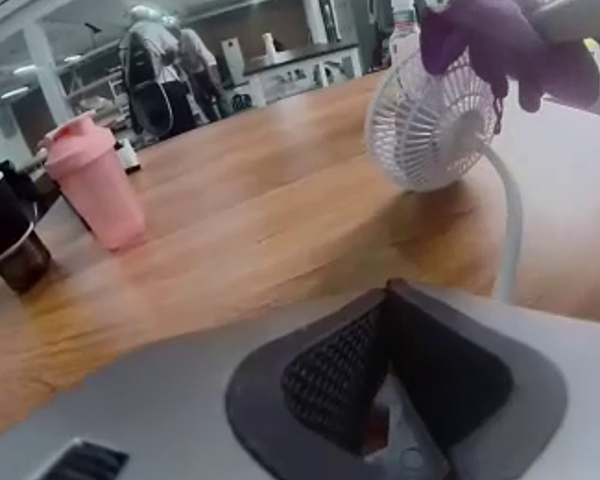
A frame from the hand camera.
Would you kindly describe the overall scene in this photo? The photo shows a wooden tabletop in a large indoor workspace, with several household items resting on it and part of a dark gripper-like piece in the foreground. In the background, people are standing near a counter, and there are lights on the ceiling.
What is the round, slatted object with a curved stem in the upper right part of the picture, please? It is a small desk fan.
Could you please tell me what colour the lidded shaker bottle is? Light pink.
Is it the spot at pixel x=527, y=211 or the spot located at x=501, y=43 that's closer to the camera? spot located at x=501, y=43
